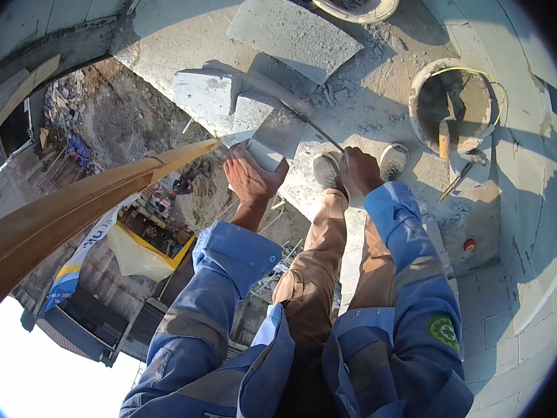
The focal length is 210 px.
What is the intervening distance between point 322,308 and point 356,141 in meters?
0.596

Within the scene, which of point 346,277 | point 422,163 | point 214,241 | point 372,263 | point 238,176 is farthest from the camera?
point 346,277

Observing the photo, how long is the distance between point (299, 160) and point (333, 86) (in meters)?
0.347

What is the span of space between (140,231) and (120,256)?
2.732 metres

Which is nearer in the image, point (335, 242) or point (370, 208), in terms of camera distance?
point (370, 208)

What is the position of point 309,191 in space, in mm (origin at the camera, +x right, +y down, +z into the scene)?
(145, -79, 984)

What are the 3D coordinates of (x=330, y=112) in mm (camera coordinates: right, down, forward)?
(192, -346, 697)

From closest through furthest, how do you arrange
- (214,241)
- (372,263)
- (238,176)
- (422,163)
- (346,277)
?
1. (214,241)
2. (238,176)
3. (372,263)
4. (422,163)
5. (346,277)

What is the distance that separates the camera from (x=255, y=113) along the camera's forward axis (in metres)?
0.552

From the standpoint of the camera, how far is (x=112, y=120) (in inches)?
167.57

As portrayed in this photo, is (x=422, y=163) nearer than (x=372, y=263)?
No

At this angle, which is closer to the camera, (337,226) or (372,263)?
(372,263)

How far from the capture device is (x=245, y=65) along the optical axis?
632mm

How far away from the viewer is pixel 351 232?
106.9cm

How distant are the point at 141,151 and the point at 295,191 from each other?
19.499ft

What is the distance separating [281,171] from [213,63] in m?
0.467

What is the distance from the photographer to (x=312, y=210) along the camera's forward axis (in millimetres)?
1054

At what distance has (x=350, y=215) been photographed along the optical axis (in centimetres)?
100.8

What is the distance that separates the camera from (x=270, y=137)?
399 millimetres

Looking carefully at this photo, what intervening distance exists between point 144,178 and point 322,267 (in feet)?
1.764

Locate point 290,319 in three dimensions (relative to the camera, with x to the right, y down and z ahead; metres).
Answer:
(0.038, 0.293, 0.517)

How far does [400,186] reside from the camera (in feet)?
1.367

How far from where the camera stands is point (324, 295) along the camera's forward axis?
1.864 ft
